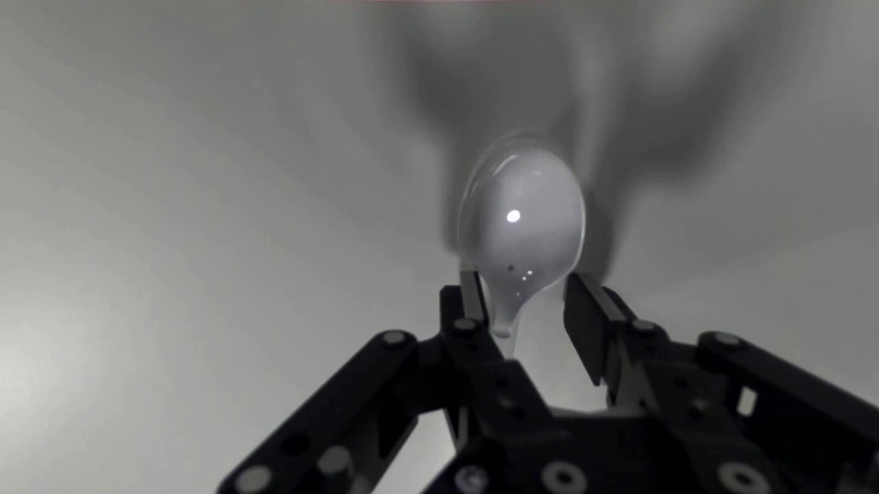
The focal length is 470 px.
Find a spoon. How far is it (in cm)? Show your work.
Location: (523, 210)
Edges: (461, 204), (564, 276)
Size in the image = √((564 − 461)² + (276 − 204)²) = 126 px
Actual size ≈ 4.5 cm
Depth = focal length × actual size / size in the image = 470 × 4.5 / 126 = 16.8 cm
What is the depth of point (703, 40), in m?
0.135
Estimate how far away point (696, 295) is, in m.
0.164
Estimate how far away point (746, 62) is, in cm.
13.6
